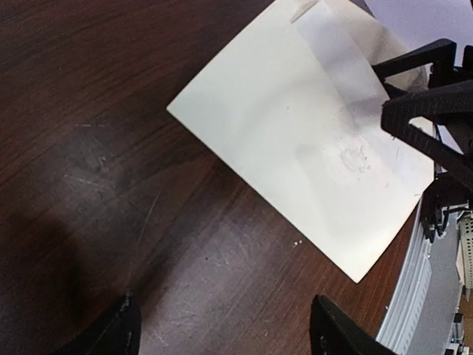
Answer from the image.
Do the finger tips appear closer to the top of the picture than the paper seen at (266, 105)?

no

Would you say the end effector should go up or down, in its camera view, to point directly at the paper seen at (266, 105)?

up

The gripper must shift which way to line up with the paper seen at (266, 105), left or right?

right

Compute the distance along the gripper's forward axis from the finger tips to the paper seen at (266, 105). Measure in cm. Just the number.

9.6

